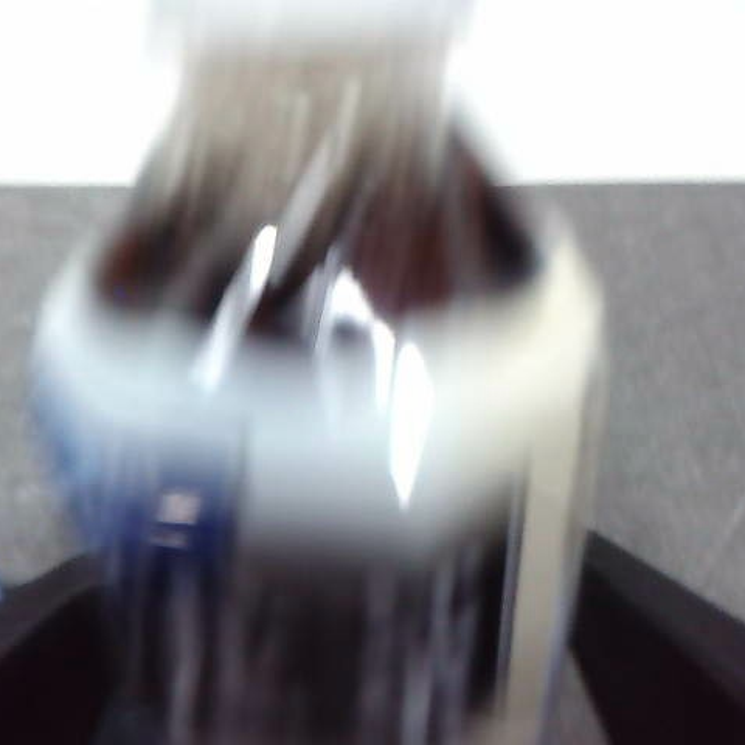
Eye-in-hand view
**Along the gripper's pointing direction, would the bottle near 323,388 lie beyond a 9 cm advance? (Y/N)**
N

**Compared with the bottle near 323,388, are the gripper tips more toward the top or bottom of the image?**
bottom

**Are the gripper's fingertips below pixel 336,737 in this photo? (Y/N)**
N

